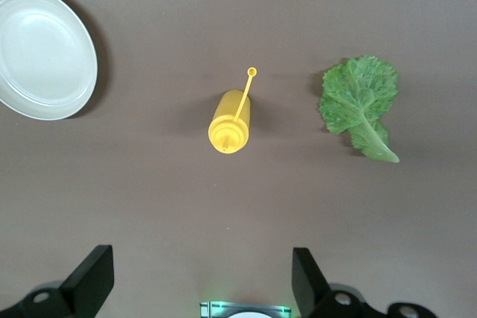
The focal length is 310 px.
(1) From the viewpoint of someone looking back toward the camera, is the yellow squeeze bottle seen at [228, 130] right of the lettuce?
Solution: Yes.
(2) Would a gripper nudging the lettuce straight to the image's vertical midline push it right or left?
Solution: Left.
